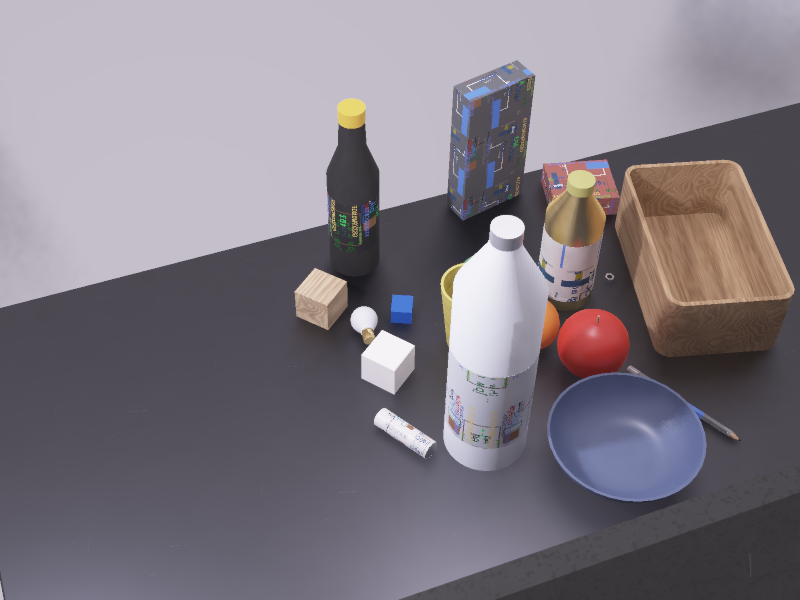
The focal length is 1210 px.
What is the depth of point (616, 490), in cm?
124.2
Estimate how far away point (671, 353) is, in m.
1.366
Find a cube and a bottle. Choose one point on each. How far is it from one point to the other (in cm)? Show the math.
Cube: at (321, 298), depth: about 136.5 cm
Bottle: at (572, 242), depth: about 133.4 cm
Gap in the image plane: about 28.4 cm
Depth gap = 136.5 - 133.4 = 3.1 cm
Distance = sqrt(gap in the image plane^2 + depth gap^2) = sqrt(28.4^2 + 3.1^2) = 28.6 cm
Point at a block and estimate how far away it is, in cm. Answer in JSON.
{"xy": [401, 309], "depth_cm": 138.8}
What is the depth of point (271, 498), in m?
1.237
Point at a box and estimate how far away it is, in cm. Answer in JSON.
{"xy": [489, 138], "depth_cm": 143.9}
